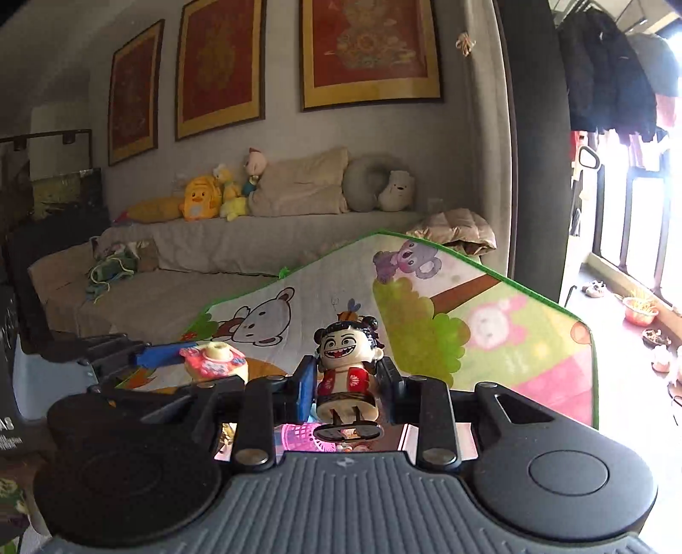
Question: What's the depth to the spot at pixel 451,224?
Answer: 83.5 cm.

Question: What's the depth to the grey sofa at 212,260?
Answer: 155.2 cm.

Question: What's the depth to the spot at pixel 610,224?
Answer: 248.9 cm.

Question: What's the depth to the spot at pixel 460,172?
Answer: 127.4 cm.

